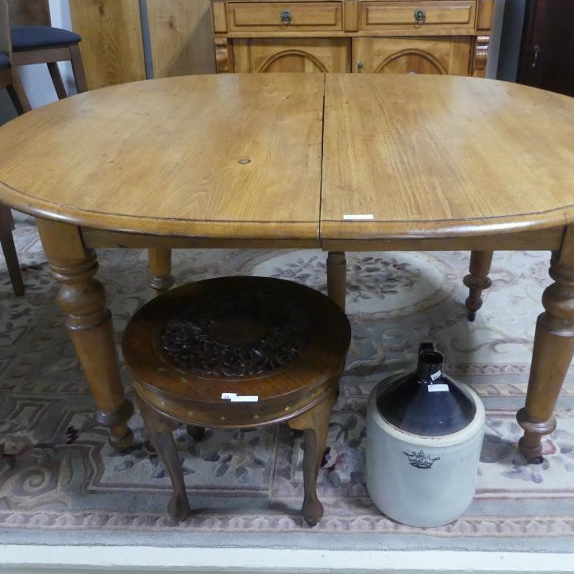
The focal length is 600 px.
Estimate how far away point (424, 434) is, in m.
1.142
